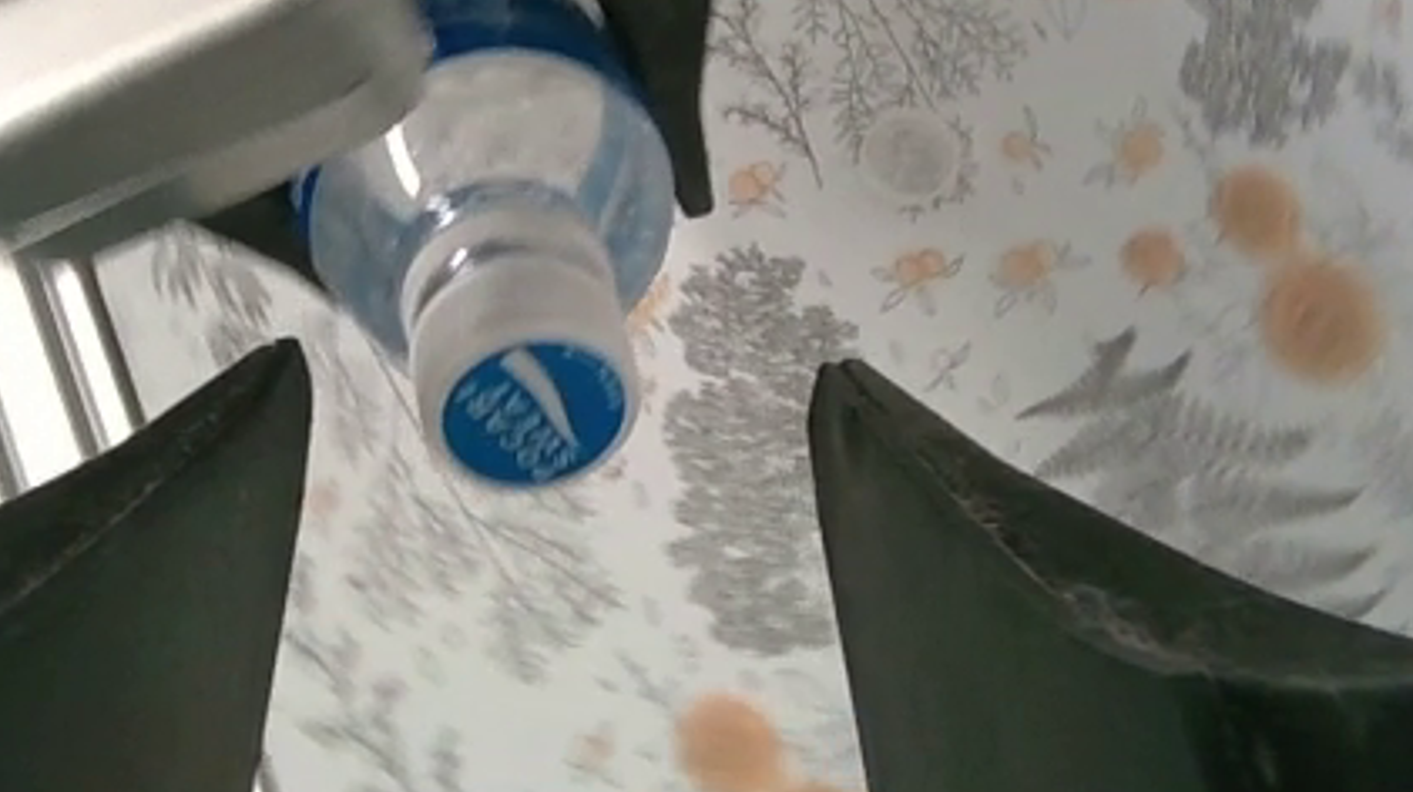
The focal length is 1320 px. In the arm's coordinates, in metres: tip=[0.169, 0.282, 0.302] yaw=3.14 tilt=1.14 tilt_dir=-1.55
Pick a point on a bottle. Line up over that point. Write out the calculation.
Bottle: pixel (488, 236)
Going straight down, the gripper lands at: (572, 409)
Error right in the image ≈ -0.012 m
Error up in the image ≈ 0.025 m
Image right, in the arm's axes = (cos(yaw), sin(yaw)) = (cos(3.14), sin(3.14)) = (-1.000, 0.002)
Image up, in the arm's axes = (-sin(yaw), cos(yaw)) = (-0.002, -1.000)
Move = error right × image right + error up × image up = -0.012 × (-1.000, 0.002) + 0.025 × (-0.002, -1.000) = (0.012, -0.025) m
New position = tip + move = (0.169, 0.282) + (0.012, -0.025) = (0.181, 0.257) m
Distance to move = √(0.012² + (-0.025)²) = 0.028 m
Already lined up (within 0.02 m)? 0.028 ≥ 0.02, so no
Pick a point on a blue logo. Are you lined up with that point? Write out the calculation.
Blue logo: pixel (535, 417)
Going straight down, the gripper lands at: (572, 409)
Error right in the image ≈ -0.005 m
Error up in the image ≈ -0.001 m
Image right, in the arm's axes = (cos(yaw), sin(yaw)) = (cos(3.14), sin(3.14)) = (-1.000, 0.002)
Image up, in the arm's axes = (-sin(yaw), cos(yaw)) = (-0.002, -1.000)
Move = error right × image right + error up × image up = -0.005 × (-1.000, 0.002) + (-0.001) × (-0.002, -1.000) = (0.005, 0.001) m
New position = tip + move = (0.169, 0.282) + (0.005, 0.001) = (0.174, 0.283) m
Distance to move = √(0.005² + 0.001²) = 0.005 m
Lined up (within 0.02 m)? 0.005 < 0.02, so yes
